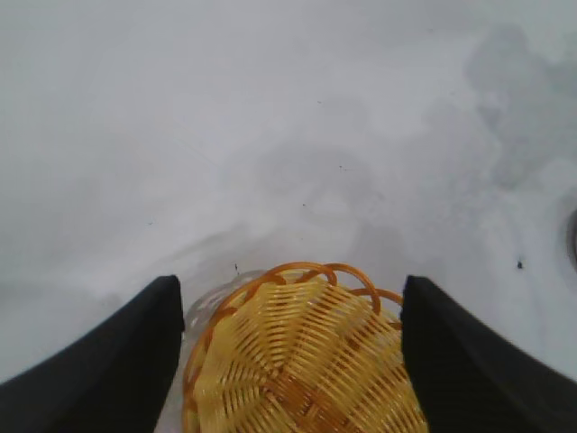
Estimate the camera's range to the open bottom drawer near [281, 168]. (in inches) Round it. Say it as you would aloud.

Not visible

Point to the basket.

[302, 362]

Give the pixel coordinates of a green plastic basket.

Not in frame

